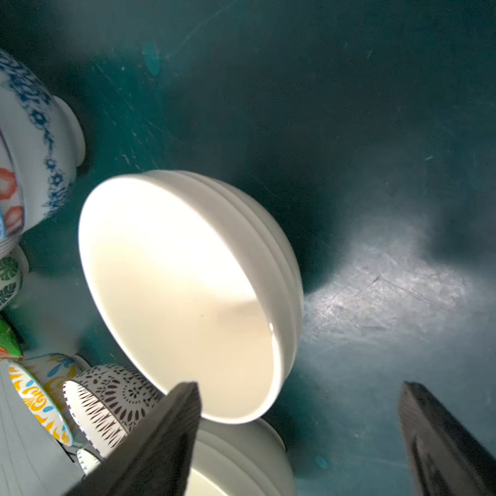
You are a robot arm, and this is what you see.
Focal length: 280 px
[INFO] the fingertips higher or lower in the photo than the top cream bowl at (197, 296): Lower
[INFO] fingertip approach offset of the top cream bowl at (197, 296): 7.9 centimetres
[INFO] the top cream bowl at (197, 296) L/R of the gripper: Left
